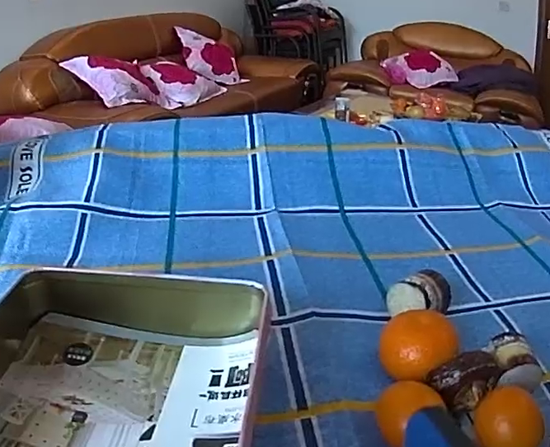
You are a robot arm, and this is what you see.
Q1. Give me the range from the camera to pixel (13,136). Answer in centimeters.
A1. Pixel (13,136) appears at a camera distance of 132.2 centimeters.

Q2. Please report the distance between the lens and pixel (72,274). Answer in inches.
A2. The camera sees pixel (72,274) at a depth of 11.1 inches.

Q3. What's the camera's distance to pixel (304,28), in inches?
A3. Seen from the camera, pixel (304,28) lies at a depth of 150.7 inches.

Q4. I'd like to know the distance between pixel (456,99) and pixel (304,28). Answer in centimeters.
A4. The straight-line distance between pixel (456,99) and pixel (304,28) is 142.5 centimeters.

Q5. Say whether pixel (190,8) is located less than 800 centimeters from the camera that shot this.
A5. Yes

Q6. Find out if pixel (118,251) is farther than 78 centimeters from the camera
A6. No

